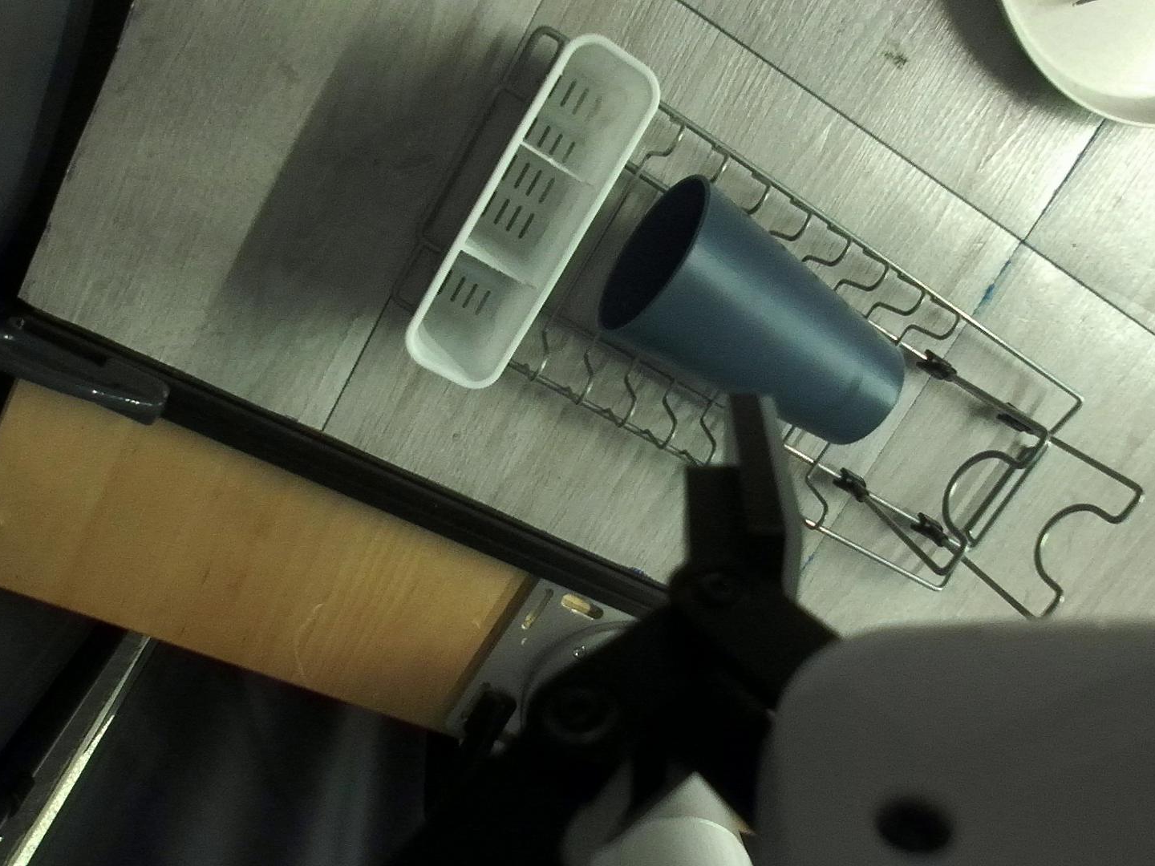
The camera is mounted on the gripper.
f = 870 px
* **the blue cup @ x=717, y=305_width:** 7.0 cm.
